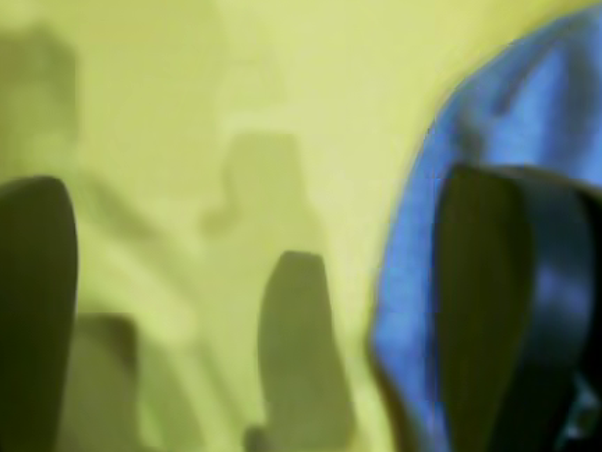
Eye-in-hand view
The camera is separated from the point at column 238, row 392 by 19.1 cm.
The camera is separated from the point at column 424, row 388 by 19.3 cm.
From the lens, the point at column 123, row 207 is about 19.3 cm away.
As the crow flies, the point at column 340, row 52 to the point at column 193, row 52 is 3.8 cm.
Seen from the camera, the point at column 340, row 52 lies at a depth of 20.2 cm.
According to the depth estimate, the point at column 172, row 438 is 18.8 cm from the camera.
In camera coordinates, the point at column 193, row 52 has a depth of 19.8 cm.
